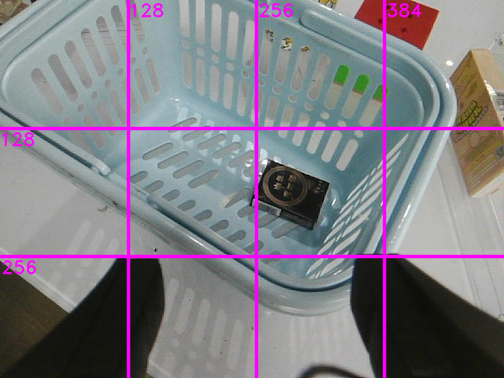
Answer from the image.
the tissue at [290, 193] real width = 0.072 m.
